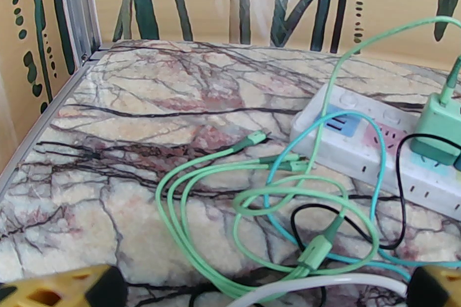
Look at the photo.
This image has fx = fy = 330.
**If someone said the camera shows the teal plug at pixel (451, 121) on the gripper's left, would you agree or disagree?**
Disagree.

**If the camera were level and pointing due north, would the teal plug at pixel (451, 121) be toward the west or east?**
East.

